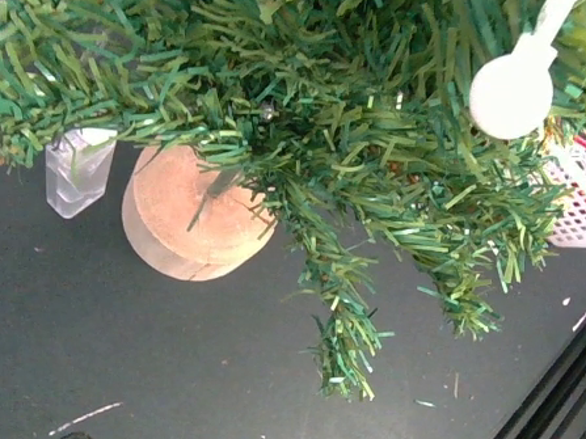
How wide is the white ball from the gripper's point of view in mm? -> 16 millimeters
